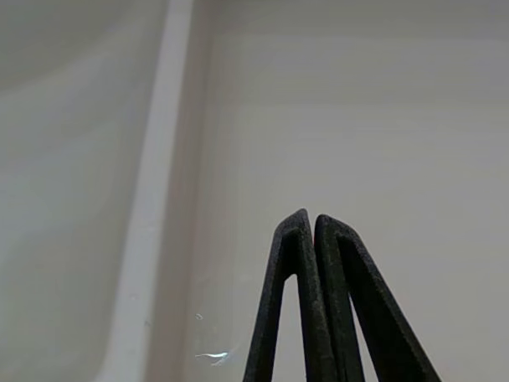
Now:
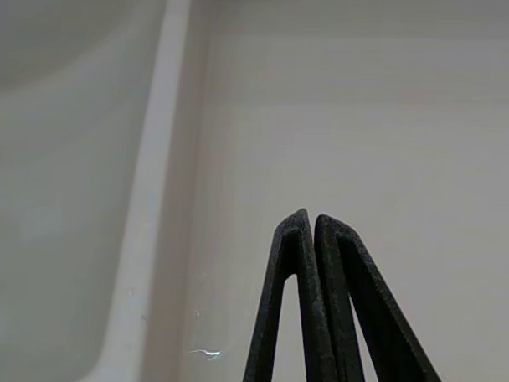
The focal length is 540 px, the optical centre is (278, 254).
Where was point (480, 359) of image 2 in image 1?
[485, 364]
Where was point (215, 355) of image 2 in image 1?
[219, 358]
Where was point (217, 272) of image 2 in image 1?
[219, 275]
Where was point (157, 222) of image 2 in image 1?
[160, 225]
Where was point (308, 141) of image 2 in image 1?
[311, 143]
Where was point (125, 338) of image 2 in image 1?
[127, 344]
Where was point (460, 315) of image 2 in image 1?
[464, 319]
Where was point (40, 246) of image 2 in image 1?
[41, 248]
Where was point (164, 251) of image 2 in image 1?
[167, 255]
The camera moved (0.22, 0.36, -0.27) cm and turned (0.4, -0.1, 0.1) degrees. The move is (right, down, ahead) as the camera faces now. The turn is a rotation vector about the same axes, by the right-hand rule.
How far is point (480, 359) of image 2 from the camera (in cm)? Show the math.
Match in image 1: (485, 364)
Lens distortion: small
With the camera's turn undone = (485, 364) rotated by (-0.4, 0.1, -0.1) degrees = (487, 368)
Shift in y = 368 - 359 = 9 px, too small to triangulate
Depth ≈ 26.9 cm
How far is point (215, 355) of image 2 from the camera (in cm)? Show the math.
Match in image 1: (219, 358)
Lens distortion: small
With the camera's turn undone = (219, 358) rotated by (-0.4, 0.1, -0.1) degrees = (220, 362)
Shift in y = 362 - 355 = 7 px, too small to triangulate
Depth ≈ 26.8 cm
